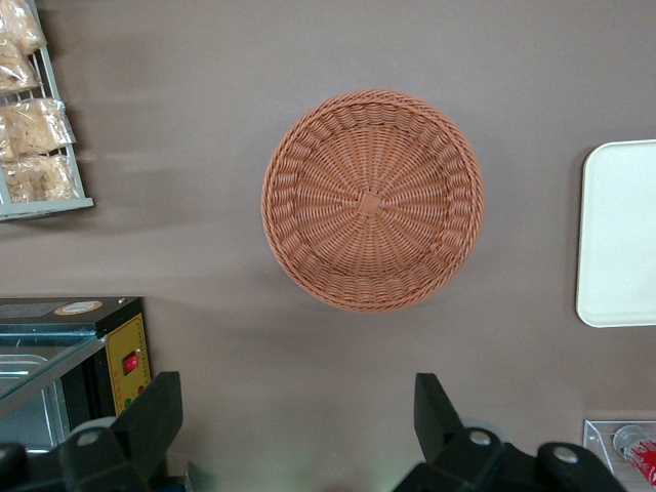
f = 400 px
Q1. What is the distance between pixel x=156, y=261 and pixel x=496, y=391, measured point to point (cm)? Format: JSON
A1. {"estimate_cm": 57.1}

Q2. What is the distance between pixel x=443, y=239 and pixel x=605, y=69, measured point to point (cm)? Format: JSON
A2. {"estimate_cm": 30.8}

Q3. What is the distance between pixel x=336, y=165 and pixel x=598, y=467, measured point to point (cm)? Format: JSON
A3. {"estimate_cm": 50.0}

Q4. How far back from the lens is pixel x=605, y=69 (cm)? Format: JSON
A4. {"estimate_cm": 52.6}

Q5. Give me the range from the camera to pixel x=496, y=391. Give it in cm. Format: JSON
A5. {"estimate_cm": 62.3}

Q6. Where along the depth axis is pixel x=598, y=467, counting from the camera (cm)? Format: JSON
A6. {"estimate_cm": 9.2}

